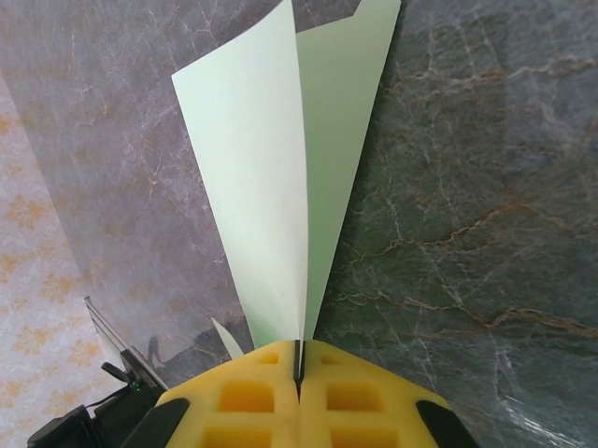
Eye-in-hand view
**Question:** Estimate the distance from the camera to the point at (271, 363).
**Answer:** 7.7 cm

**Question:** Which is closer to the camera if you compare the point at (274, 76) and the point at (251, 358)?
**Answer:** The point at (251, 358)

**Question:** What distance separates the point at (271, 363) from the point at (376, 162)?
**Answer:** 5.9 cm

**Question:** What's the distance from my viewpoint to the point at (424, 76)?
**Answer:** 8.4 cm

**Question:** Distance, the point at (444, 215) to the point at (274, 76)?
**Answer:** 7.2 cm

